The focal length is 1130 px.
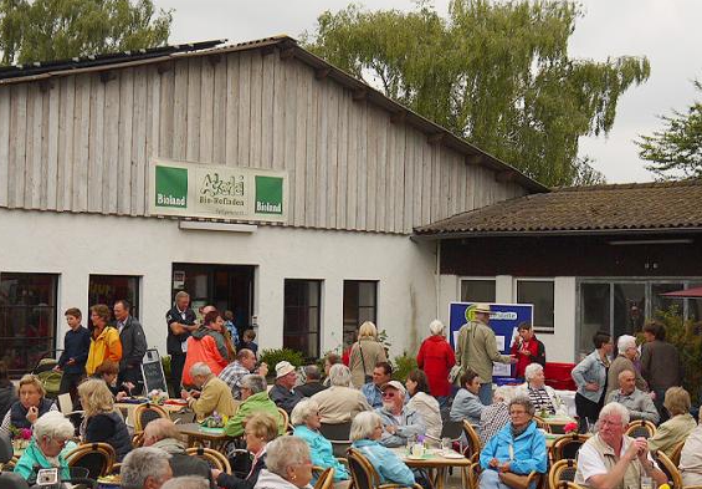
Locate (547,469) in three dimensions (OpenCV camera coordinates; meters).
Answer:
(1.68, 1.92, 9.72)

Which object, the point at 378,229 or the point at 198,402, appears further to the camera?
the point at 378,229

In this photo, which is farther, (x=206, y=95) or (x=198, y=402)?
(x=206, y=95)

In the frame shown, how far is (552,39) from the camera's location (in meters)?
33.1

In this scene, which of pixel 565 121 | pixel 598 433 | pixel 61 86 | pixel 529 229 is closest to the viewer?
pixel 598 433

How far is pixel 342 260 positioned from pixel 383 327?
171cm

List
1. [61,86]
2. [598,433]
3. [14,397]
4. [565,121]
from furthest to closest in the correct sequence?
1. [565,121]
2. [61,86]
3. [14,397]
4. [598,433]

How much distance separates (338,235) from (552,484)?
44.5 feet

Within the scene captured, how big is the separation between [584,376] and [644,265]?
704 centimetres

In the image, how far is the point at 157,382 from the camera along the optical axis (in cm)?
1700

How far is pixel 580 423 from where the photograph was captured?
46.9ft

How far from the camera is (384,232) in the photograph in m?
21.9

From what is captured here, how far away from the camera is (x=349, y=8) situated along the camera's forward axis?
3507 cm

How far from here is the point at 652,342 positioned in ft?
43.8

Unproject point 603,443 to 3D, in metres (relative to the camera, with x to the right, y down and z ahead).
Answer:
(1.76, 1.39, 7.96)

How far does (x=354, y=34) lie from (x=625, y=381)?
936 inches

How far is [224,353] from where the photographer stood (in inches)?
591

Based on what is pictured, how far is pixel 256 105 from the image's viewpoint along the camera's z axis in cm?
1956

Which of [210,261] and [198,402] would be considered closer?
[198,402]

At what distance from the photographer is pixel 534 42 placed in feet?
108

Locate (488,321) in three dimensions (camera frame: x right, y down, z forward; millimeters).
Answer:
(2345, 1312, 19308)

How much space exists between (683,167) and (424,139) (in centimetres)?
1650

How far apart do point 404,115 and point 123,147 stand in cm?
634
